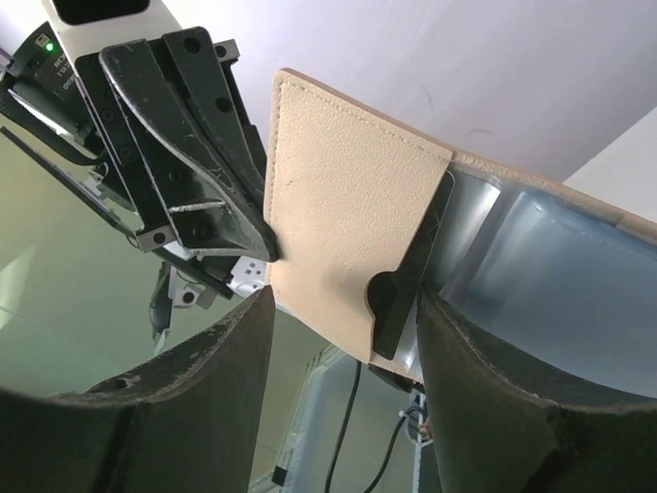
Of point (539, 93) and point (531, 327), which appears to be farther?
point (539, 93)

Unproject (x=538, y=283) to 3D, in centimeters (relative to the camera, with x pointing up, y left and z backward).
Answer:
(-1.1, -6.0, -12.2)

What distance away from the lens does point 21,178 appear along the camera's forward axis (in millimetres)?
1193

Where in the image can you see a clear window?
(608, 298)

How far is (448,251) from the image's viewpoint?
12.9cm

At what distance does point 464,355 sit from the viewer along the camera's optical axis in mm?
89

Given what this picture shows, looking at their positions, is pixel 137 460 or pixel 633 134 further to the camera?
pixel 633 134

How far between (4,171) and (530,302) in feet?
4.610

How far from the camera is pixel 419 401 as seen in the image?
0.588 metres

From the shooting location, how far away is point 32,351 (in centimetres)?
160.6

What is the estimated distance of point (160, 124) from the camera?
19.5cm

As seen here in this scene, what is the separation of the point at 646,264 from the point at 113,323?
5.153 ft

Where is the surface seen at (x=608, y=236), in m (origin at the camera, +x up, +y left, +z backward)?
(0.002, -0.071, -0.108)

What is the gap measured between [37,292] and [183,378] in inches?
63.98

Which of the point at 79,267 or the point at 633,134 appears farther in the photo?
the point at 79,267

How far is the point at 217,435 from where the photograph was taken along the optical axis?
0.084 meters

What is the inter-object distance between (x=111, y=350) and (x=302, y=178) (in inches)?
63.35

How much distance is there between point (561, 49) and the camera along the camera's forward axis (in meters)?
0.556
